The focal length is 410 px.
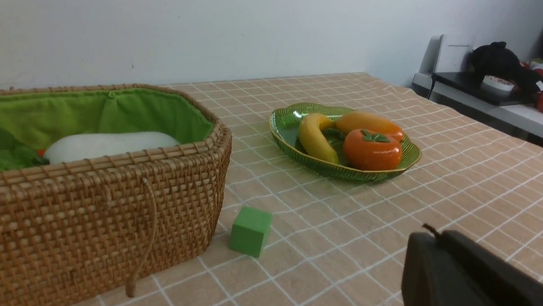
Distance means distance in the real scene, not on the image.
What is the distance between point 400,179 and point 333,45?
57.2cm

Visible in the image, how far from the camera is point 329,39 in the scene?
110.4 centimetres

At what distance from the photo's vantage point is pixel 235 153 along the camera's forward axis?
64.2cm

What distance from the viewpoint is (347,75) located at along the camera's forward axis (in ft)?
4.044

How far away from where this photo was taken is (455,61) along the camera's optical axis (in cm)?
154.5

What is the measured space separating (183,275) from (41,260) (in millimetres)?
134

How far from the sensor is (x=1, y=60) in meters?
0.647

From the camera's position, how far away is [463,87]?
1363mm

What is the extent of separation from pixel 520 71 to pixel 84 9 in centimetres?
140.0

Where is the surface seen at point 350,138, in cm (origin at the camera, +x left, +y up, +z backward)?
(-12.3, 2.3, -63.1)

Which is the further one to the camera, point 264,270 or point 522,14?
point 522,14

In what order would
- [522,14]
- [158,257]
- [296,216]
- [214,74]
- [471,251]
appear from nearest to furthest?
1. [471,251]
2. [158,257]
3. [296,216]
4. [214,74]
5. [522,14]

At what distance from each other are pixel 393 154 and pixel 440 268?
1.734ft

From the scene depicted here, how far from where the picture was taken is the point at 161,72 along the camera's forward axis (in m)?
0.831

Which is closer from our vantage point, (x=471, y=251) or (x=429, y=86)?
(x=471, y=251)

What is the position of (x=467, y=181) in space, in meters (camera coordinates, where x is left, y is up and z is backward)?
(-0.343, -0.049, -0.712)

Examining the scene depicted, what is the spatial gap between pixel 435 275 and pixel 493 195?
681mm

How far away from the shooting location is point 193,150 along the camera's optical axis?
0.351 m

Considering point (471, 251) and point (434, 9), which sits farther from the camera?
point (434, 9)

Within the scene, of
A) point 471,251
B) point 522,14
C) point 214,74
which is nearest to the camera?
point 471,251

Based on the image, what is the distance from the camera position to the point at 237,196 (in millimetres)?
537

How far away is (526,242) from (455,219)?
96 mm

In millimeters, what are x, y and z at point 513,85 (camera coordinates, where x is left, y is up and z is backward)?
(-814, 226, -1372)
